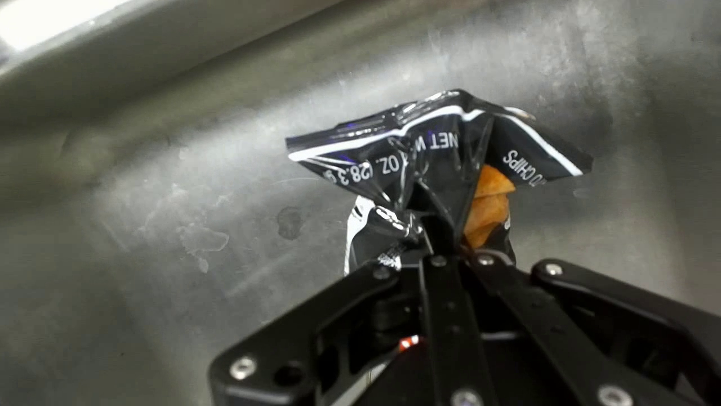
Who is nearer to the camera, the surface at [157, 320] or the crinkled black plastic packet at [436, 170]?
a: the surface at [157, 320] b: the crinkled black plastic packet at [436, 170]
b: the crinkled black plastic packet at [436, 170]
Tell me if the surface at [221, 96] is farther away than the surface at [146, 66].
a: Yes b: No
a: Yes
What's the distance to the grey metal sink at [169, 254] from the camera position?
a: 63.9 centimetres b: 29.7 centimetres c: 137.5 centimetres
b: 29.7 centimetres
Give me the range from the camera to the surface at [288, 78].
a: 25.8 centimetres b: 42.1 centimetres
a: 25.8 centimetres
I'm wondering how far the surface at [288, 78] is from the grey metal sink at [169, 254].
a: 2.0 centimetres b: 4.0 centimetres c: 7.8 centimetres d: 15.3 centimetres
d: 15.3 centimetres
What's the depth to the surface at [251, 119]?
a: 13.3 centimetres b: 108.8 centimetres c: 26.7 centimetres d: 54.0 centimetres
c: 26.7 centimetres
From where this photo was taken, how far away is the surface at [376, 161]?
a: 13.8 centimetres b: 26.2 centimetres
a: 13.8 centimetres
